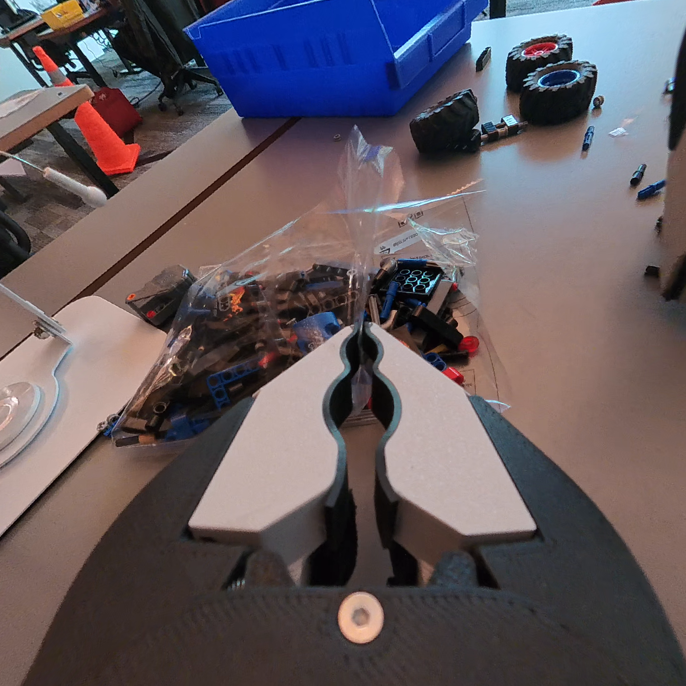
### Say whether pixel (x=434, y=483) is located less than 4 in from the camera that shot this.
[A] Yes [B] No
[A] Yes

### Say whether pixel (x=375, y=179) is located less than 2.6 in from the camera that shot this.
[A] No [B] Yes
[A] No

### Say whether pixel (x=130, y=51) is located less than 330 in from the camera that shot this.
[A] Yes [B] No
[A] Yes

### Say whether pixel (x=59, y=532) is located less than 20 in from the camera that shot this.
[A] No [B] Yes
[B] Yes

### Say whether pixel (x=19, y=600) is located less than 20 in from the camera that shot this.
[A] No [B] Yes
[B] Yes

### Say whether pixel (x=585, y=488) is located less than 10 in from the camera that shot this.
[A] No [B] Yes
[B] Yes

### what depth is pixel (x=421, y=436) at
[A] 1.7 in [B] 0.5 in [C] 0.9 in [D] 3.2 in
[D] 3.2 in

